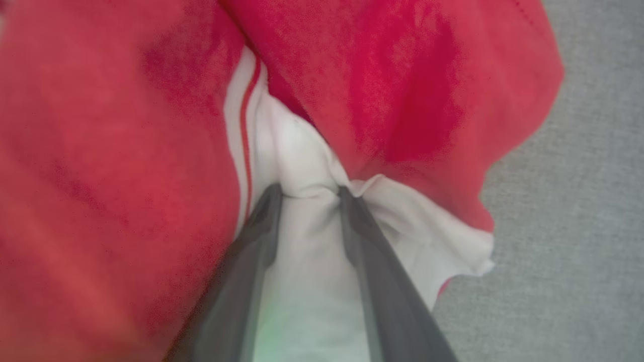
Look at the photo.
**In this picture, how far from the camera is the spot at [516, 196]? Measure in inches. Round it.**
3

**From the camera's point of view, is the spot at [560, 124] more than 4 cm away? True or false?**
True

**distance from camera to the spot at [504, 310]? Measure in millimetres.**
88

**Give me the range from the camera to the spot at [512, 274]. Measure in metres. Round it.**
0.08

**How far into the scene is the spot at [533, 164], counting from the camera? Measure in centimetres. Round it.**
8

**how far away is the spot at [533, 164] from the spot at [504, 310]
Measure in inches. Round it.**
2

